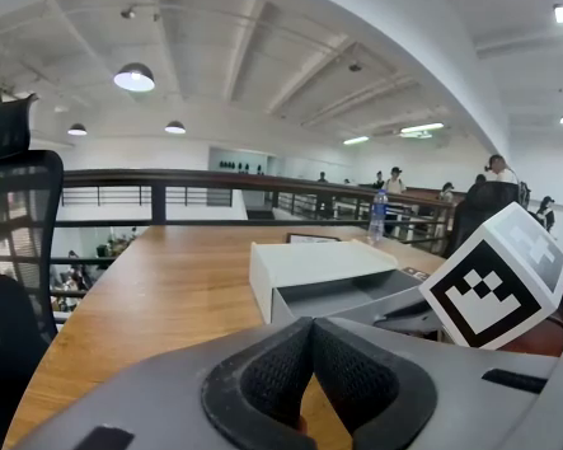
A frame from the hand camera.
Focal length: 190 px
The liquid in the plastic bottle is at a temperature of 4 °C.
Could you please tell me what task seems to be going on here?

The gripper seems to be being used to open or close the drawer of a small white box.

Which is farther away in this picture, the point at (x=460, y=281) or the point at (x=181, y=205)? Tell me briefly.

It would be the point at (x=181, y=205).

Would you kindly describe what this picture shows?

A gripper with dark fingers is held over a wooden table with a white box with a grey drawer, a cube bearing a black-and-white marker and a plastic bottle, in a large white room with railings and people in the background.

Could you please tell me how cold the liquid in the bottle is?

The liquid in the bottle is at 4 °C.

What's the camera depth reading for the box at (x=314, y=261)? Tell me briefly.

It's 1.0ft away.

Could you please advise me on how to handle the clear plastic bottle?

Grip gently and keep upright.

